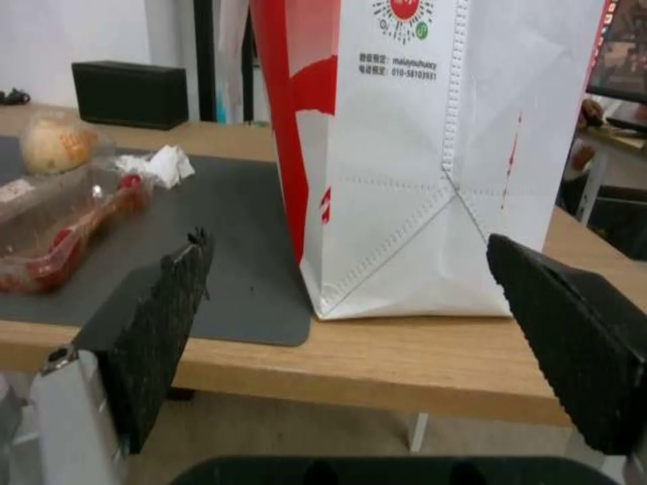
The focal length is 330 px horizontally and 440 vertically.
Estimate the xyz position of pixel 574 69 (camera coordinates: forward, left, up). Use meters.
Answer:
(0.254, -0.194, 0.101)

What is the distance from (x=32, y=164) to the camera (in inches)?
18.57

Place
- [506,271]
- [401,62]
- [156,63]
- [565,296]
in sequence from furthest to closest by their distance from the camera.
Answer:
[156,63] → [401,62] → [506,271] → [565,296]

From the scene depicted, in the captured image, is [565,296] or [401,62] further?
[401,62]

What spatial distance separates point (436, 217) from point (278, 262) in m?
0.18

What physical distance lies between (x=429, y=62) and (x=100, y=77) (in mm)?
756

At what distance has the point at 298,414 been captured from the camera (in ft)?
3.85

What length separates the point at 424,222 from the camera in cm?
27.3

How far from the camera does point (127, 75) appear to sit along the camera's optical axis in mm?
712

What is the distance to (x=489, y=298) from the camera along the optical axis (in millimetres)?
301

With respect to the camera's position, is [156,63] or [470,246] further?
[156,63]

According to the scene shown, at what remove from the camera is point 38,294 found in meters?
0.29

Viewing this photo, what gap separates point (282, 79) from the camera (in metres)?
0.28

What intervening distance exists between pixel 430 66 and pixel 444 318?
0.17 meters

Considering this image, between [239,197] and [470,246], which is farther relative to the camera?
[239,197]

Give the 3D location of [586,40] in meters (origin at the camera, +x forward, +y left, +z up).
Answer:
(0.249, -0.198, 0.116)

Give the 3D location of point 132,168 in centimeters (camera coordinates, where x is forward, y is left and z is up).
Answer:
(48.1, 28.2, 8.3)

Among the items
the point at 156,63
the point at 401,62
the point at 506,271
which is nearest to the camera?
the point at 506,271

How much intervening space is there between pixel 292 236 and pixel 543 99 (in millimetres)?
227

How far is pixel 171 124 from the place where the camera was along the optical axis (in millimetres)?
776

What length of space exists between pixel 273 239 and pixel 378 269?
0.575ft

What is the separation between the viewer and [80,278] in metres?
0.32

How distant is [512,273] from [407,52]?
0.18 m
